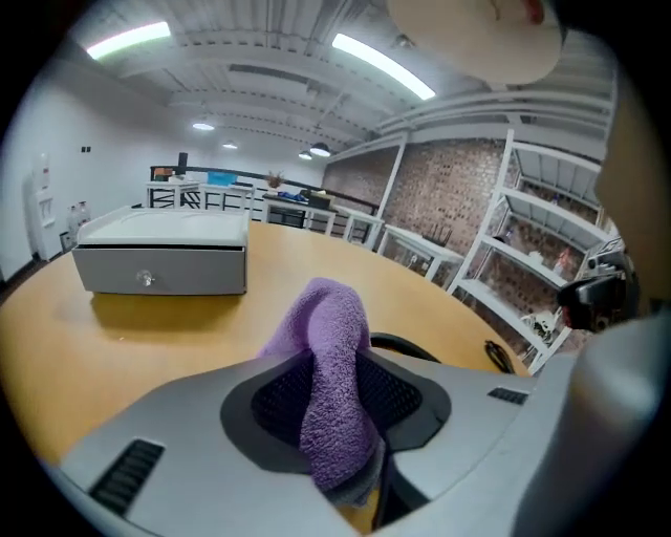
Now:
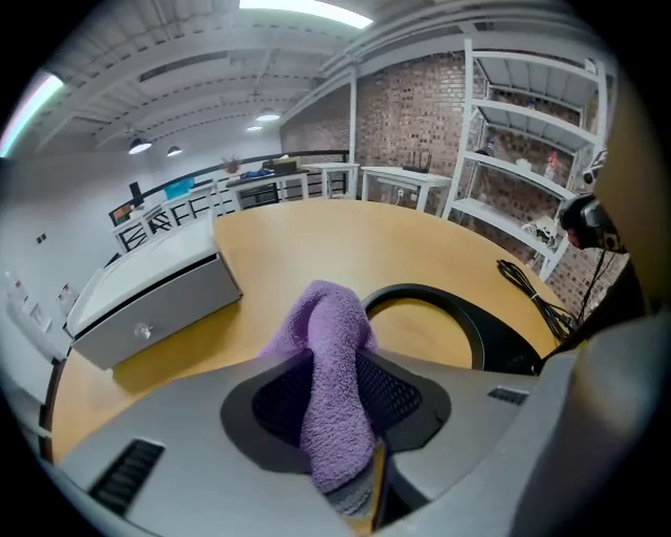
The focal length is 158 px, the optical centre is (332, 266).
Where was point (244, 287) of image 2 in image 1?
[249, 287]
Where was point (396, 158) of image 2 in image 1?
[419, 226]
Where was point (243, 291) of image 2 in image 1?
[248, 289]
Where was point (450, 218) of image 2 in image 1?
[454, 294]
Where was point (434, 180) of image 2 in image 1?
[448, 255]
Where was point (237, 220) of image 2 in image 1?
[262, 229]
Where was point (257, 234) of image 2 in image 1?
[276, 248]
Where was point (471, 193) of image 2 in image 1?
[480, 275]
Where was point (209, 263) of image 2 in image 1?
[232, 252]
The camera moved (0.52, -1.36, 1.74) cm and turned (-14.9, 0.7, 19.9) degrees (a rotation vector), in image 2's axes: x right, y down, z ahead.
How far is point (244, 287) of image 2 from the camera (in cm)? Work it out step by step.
Same point in image 1: (249, 287)
Lens distortion: too large to triangulate
Depth ≈ 19.2 cm
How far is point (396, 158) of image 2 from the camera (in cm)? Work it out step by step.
Same point in image 1: (419, 226)
Lens distortion: too large to triangulate
Depth ≈ 193.6 cm
